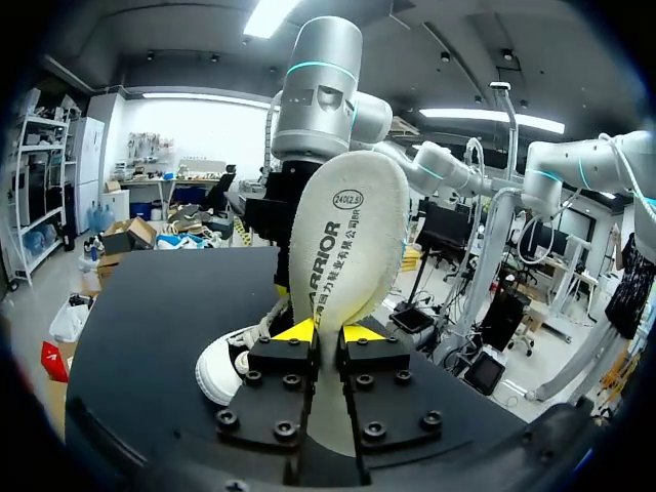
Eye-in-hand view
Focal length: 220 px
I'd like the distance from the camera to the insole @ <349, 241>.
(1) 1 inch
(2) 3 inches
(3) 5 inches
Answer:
3
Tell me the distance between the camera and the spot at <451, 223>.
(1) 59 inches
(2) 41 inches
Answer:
1
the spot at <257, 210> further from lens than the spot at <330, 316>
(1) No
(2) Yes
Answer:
2
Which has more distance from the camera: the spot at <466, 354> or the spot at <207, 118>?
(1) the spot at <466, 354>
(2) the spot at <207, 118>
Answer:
2
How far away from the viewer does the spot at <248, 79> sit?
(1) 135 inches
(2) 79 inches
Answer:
1
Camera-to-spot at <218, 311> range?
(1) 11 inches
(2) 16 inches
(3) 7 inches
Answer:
2
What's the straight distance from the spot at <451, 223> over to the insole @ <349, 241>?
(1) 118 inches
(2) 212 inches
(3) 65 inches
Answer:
3
